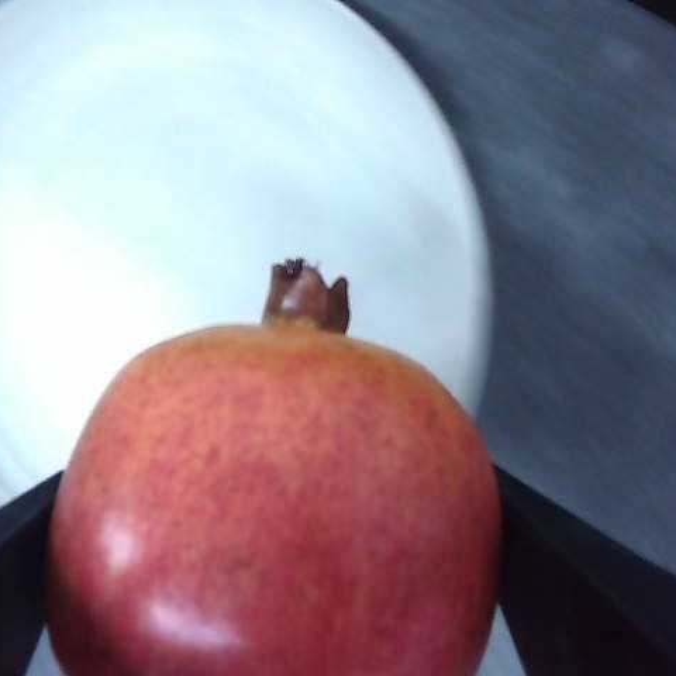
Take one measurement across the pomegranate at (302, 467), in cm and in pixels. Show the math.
Physical size ≈ 6.4 cm
Endpoints: (68, 467), (490, 467)
Size in pixels = 490 - 68 = 422 px
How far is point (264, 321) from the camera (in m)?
0.120
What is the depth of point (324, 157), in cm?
20.0
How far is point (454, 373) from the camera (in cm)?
18.3
